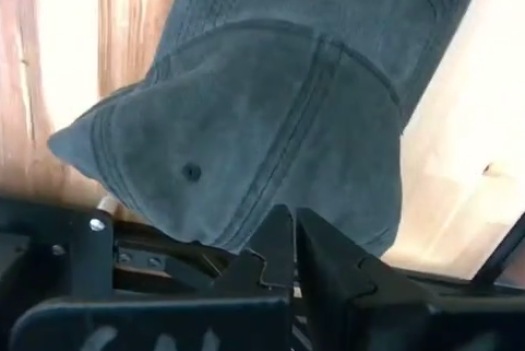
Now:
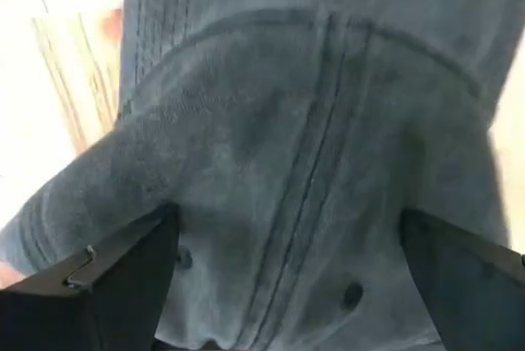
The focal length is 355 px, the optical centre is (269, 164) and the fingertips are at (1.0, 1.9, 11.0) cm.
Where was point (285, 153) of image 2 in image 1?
[283, 108]
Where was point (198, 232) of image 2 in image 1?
[214, 150]
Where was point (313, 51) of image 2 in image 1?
[309, 54]
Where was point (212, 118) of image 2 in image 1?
[242, 78]
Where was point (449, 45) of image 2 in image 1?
[385, 67]
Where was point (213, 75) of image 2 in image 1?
[246, 53]
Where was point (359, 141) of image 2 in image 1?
[326, 111]
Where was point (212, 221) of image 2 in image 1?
[225, 145]
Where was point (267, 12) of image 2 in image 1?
[284, 23]
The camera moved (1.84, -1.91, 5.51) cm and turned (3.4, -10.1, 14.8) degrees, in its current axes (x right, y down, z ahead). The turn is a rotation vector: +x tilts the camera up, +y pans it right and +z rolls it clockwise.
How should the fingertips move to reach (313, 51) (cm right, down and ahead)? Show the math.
In image 1: (309, 54)
Lens distortion: too large to triangulate
Depth ~ 10.2 cm
Right of the camera = (x - centre x) * depth / focal length = (313 - 269) * 10.2 / 355 = 1.3 cm
Down from the camera = (y - centre y) * depth / focal length = (51 - 164) * 10.2 / 355 = -3.2 cm
Offset = (right, down, depth) - fingertips = (1.3, -3.2, 10.2) - (1.0, 1.9, 11.0) = (0.3, -5.1, -0.8) cm
Would closing now pinch that exact spot? no
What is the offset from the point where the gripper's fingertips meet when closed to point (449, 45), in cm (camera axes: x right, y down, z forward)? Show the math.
In image 1: (385, 67)
Lens distortion: small, but the shift is too small to rely on once the turn is undone
Depth ~ 11.8 cm
Right of the camera = (x - centre x) * depth / focal length = (449 - 269) * 11.8 / 355 = 6.0 cm
Down from the camera = (y - centre y) * depth / focal length = (45 - 164) * 11.8 / 355 = -4.0 cm
Offset = (right, down, depth) - fingertips = (6.0, -4.0, 11.8) - (1.0, 1.9, 11.0) = (5.0, -5.9, 0.8) cm
Would closing now pinch that exact spot? no
